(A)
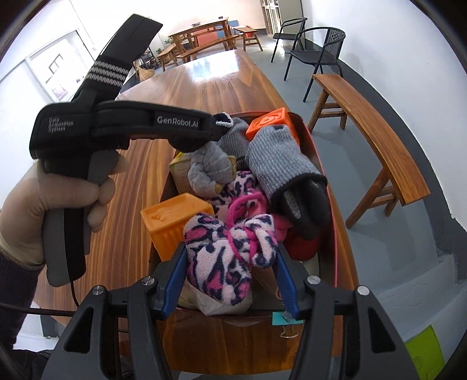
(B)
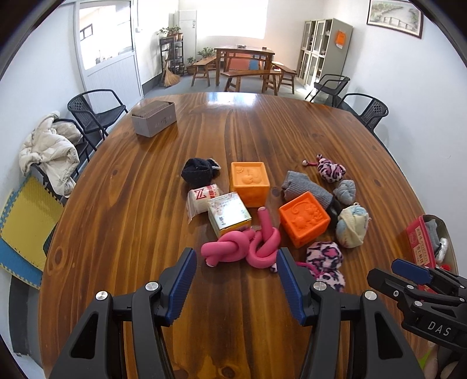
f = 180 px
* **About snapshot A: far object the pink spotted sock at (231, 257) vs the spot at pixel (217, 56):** the spot at pixel (217, 56)
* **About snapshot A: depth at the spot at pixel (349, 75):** 1309 mm
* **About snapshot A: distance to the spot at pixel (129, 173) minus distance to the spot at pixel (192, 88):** -121 mm
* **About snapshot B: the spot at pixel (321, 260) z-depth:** 208 mm
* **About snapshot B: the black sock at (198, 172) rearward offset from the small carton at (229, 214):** 45 mm
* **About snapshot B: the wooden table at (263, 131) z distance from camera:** 441 mm
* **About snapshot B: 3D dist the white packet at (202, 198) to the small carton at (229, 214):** 51 mm
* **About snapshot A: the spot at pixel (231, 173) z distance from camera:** 181 mm
